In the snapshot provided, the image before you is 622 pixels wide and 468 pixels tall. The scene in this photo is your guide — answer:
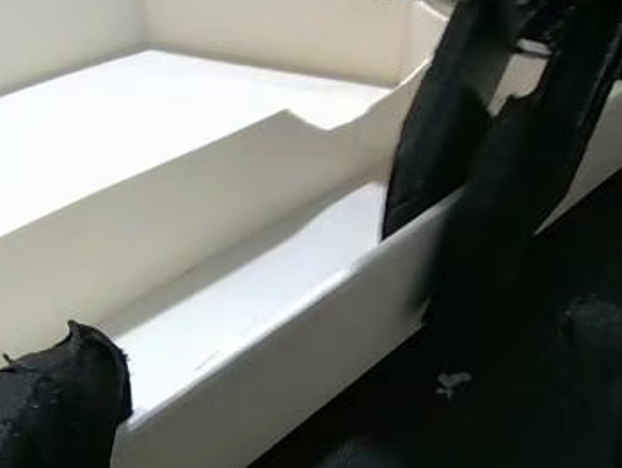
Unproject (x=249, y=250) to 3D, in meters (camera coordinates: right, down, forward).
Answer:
(-0.016, 0.005, 0.187)

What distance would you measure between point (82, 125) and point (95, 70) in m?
0.042

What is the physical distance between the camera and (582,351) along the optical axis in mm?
101

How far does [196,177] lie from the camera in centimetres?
16.9

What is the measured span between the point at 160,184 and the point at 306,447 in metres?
0.066

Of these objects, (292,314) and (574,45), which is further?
(574,45)

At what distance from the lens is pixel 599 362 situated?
96 mm

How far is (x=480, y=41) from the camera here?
16.1 cm

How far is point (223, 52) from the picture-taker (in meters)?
0.274

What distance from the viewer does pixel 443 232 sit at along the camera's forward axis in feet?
0.495

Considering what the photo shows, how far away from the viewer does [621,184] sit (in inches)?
9.49

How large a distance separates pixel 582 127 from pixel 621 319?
0.069 meters

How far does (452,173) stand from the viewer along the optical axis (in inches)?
6.43

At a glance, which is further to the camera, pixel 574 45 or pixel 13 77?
pixel 13 77

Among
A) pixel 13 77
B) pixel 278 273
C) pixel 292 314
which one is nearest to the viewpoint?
pixel 292 314

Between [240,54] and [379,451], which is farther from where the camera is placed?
[240,54]

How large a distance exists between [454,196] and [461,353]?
39mm

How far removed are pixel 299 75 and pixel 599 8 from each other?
16.1 centimetres

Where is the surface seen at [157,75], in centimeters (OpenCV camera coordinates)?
(-5.5, -5.7, 26.5)

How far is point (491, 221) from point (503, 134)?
0.018 m

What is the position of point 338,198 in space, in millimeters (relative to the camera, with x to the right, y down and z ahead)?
(8, -10, 205)

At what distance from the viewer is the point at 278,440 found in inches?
5.54

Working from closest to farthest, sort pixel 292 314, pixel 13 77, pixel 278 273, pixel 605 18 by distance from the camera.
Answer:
pixel 292 314 < pixel 605 18 < pixel 278 273 < pixel 13 77
